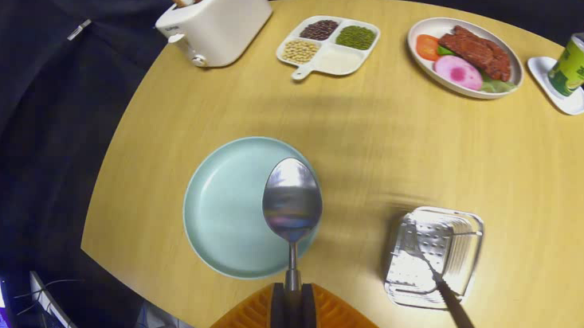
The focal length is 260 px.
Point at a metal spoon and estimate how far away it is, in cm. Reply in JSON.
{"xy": [291, 200], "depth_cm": 15.3}
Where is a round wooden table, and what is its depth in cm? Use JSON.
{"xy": [496, 158], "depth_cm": 27.4}
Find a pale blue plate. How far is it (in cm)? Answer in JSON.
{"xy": [227, 206], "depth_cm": 35.9}
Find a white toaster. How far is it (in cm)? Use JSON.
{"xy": [214, 16], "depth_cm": 34.1}
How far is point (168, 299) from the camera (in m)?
0.359
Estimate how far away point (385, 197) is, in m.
0.310
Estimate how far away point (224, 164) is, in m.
0.370
